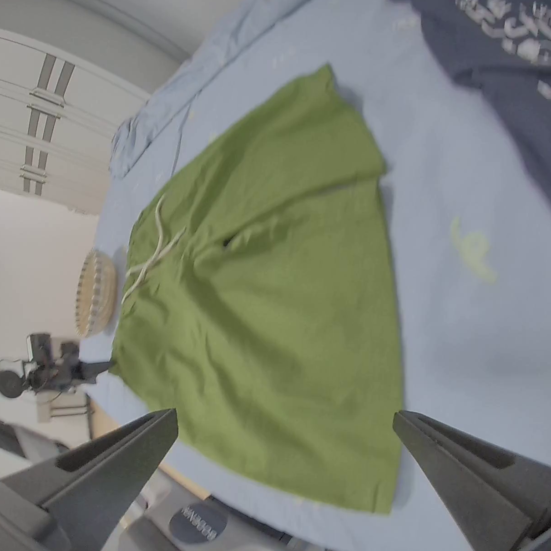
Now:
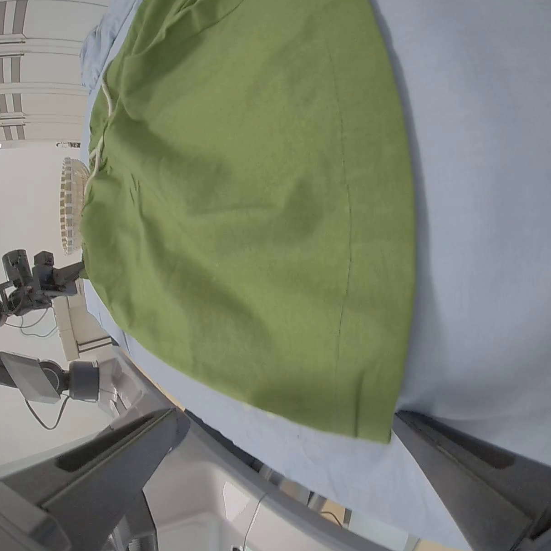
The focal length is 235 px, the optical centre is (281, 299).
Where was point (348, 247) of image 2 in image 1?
[373, 429]
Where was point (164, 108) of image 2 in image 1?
[237, 288]
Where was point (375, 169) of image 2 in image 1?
[387, 399]
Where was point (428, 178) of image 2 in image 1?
[408, 405]
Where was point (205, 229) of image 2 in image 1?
[284, 400]
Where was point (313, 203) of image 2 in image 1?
[357, 408]
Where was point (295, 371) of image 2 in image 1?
[343, 481]
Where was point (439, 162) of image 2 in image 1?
[413, 400]
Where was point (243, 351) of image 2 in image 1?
[307, 471]
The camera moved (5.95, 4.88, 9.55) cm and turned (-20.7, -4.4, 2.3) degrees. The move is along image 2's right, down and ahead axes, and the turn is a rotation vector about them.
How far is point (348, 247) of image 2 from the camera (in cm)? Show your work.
Same point in image 1: (373, 429)
Lens distortion: too large to triangulate
Depth ≈ 7.0 cm
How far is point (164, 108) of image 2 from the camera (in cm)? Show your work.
Same point in image 1: (237, 288)
Lens distortion: too large to triangulate
Depth ≈ 13.9 cm
